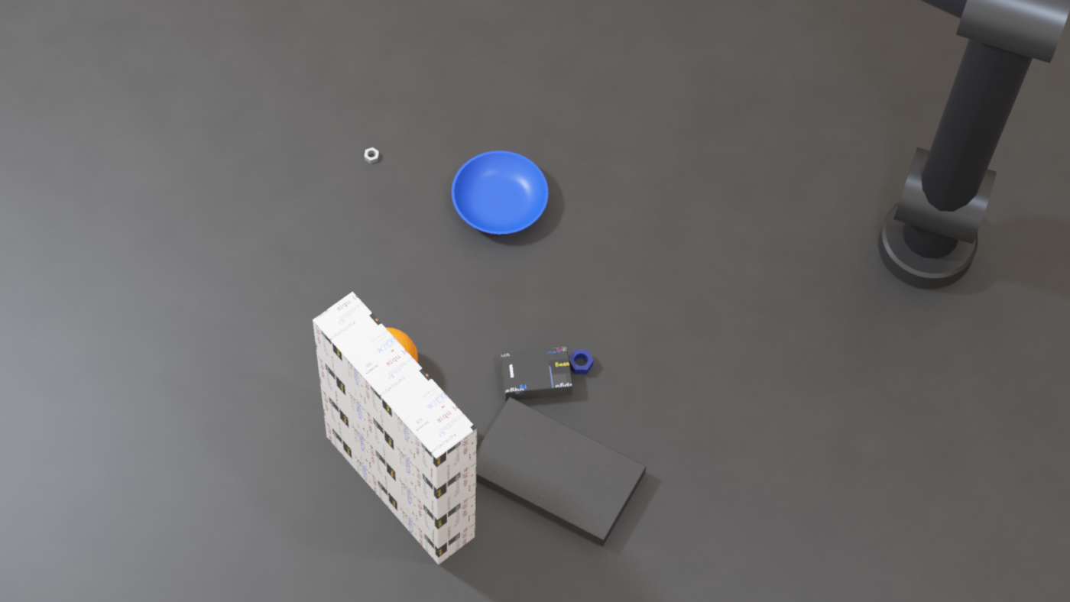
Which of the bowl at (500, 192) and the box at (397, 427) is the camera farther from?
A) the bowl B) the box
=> A
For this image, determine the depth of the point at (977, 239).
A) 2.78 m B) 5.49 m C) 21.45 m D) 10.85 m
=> A
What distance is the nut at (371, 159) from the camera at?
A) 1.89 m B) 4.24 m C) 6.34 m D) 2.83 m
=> D
